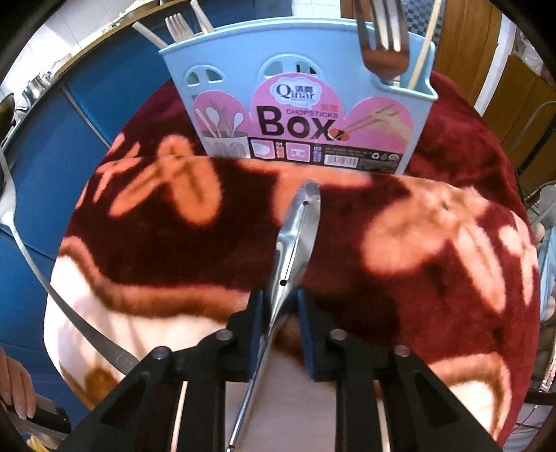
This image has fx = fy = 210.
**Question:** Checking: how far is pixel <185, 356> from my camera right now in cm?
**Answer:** About 6.9cm.

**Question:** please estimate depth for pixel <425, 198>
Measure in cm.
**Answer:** About 13.3cm.

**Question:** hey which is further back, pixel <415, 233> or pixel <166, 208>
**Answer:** Pixel <166, 208>.

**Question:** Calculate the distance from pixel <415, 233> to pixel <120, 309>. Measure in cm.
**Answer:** About 23.0cm.

